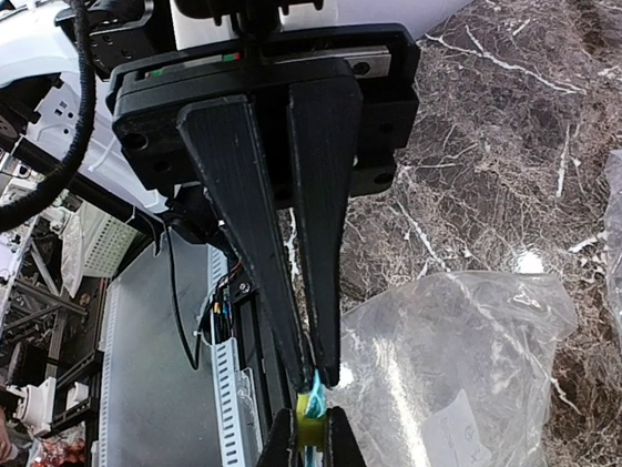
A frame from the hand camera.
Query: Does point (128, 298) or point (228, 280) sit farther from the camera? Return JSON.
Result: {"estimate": "point (128, 298)"}
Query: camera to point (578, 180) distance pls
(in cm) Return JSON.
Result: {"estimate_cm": 28.3}
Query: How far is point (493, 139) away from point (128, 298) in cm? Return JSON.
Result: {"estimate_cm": 74.0}
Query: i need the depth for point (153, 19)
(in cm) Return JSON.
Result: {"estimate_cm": 15.5}
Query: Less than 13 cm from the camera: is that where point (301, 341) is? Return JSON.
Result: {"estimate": true}
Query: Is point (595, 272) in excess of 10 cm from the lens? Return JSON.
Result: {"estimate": true}
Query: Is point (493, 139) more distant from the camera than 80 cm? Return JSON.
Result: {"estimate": false}
